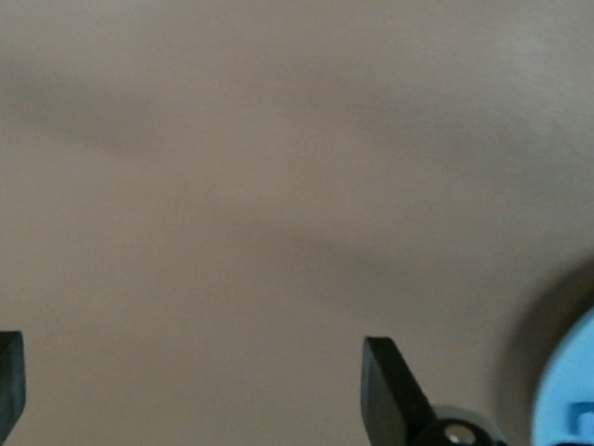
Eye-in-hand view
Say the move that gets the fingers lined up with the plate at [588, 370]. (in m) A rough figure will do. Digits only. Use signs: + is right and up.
(0.22, -0.08)

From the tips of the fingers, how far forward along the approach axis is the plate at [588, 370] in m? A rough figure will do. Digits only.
0.16

